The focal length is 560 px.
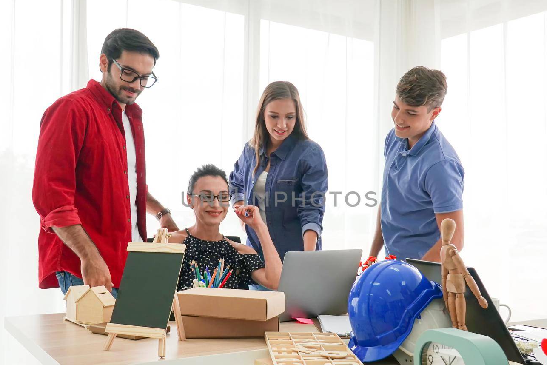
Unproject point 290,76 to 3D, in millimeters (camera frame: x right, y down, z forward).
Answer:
(106, -650, 3443)

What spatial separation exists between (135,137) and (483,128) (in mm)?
2341

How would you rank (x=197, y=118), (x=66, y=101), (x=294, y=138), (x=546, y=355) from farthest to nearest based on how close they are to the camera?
(x=197, y=118) > (x=294, y=138) > (x=66, y=101) > (x=546, y=355)

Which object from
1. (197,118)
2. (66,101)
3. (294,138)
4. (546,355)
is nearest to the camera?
(546,355)

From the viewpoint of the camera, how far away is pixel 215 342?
50.1 inches

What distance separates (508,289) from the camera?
10.9ft

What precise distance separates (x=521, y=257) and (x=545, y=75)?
106 centimetres

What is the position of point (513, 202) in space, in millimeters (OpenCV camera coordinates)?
(1435, 121, 3329)

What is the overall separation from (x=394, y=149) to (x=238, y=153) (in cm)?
131

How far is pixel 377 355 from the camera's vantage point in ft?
3.66

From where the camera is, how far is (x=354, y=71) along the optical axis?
3726mm

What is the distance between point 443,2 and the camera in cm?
380

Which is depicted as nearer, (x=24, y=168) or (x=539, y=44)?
(x=24, y=168)

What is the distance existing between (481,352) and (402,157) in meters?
1.26

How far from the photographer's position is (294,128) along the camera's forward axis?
2.32m

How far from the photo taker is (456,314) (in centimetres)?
105

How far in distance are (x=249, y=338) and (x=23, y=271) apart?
173 centimetres

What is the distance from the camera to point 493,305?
3.44 ft

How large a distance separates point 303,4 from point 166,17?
94 centimetres

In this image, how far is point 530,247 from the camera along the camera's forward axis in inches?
128

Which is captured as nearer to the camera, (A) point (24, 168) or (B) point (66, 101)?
(B) point (66, 101)

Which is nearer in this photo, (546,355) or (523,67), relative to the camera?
(546,355)

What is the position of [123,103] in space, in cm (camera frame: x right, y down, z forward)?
(-51, -27, 192)
